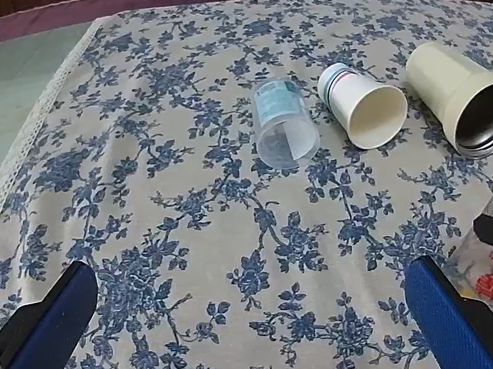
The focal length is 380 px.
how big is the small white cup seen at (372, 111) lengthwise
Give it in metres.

0.097

